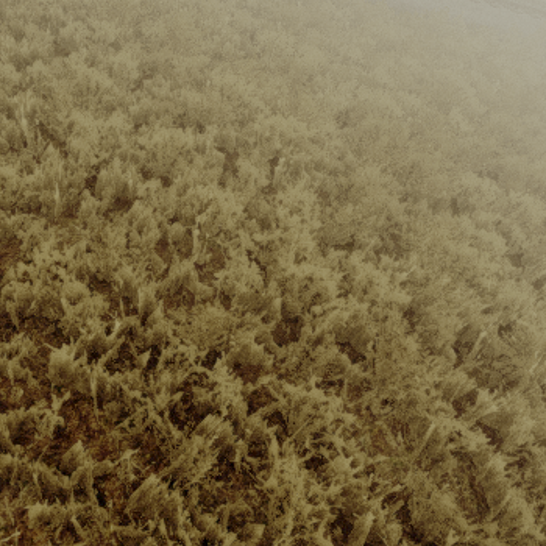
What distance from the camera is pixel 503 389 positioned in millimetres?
5251

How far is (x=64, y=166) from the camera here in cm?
483

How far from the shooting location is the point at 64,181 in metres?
4.63

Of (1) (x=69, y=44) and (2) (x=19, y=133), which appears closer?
(2) (x=19, y=133)

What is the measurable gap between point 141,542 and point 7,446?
100 centimetres

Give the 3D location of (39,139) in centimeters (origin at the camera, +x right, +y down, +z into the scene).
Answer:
(-243, -140, 491)

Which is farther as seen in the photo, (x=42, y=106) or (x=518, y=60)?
(x=518, y=60)

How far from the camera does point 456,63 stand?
11240 millimetres

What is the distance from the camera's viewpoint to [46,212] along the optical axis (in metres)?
4.50

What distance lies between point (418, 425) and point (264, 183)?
9.12ft

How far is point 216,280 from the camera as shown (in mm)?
4844

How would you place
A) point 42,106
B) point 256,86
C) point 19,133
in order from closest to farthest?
1. point 19,133
2. point 42,106
3. point 256,86

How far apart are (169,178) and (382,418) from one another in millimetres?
3296

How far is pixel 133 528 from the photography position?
9.85 feet

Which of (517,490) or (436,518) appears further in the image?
(517,490)

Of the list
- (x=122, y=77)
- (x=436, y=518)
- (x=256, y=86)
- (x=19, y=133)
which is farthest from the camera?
(x=256, y=86)

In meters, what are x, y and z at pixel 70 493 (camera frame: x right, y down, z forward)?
(-1.23, 1.30, 3.20)

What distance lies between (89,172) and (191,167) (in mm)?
1071

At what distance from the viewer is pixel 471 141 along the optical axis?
8040mm

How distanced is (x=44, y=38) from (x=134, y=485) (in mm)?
5793

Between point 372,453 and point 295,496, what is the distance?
1.31 metres

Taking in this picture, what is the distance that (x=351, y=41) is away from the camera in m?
10.1

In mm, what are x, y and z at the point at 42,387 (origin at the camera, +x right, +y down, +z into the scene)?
(-1643, 787, 3617)
